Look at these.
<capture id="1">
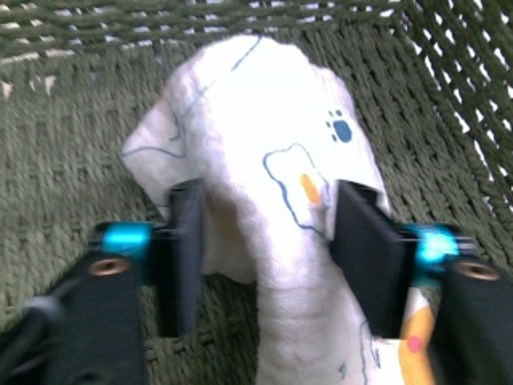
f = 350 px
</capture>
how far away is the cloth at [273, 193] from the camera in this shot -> 96 millimetres
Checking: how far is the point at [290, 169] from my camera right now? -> 100 millimetres
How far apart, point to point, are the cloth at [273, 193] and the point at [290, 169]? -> 9 millimetres
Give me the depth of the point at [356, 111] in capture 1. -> 182 millimetres
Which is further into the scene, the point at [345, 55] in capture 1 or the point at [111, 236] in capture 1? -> the point at [345, 55] in capture 1
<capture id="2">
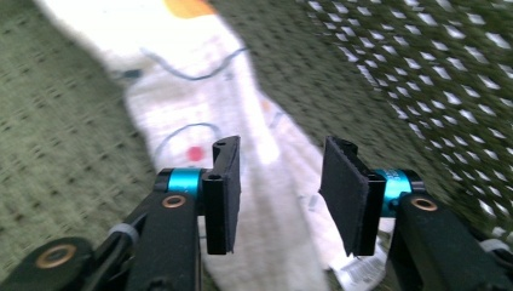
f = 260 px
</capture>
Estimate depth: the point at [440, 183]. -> 173 millimetres
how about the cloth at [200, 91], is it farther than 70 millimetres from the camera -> yes
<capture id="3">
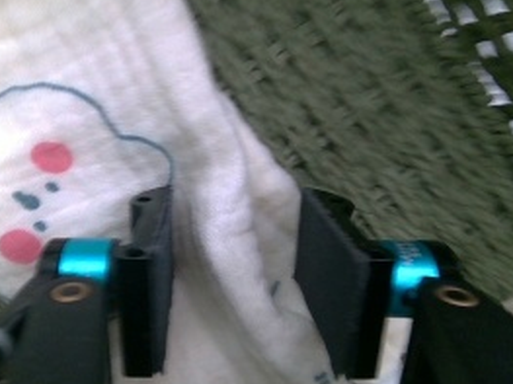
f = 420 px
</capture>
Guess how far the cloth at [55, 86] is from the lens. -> 105 millimetres
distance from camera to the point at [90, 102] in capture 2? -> 159 millimetres
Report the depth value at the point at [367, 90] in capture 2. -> 181 millimetres
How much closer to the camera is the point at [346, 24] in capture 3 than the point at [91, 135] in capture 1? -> 29 millimetres
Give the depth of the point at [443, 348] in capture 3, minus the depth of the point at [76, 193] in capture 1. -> -78 millimetres
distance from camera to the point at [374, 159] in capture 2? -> 172 millimetres
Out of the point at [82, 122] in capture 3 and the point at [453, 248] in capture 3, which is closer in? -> the point at [82, 122] in capture 3
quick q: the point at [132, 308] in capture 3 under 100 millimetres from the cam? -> yes
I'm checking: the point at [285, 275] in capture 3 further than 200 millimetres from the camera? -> no
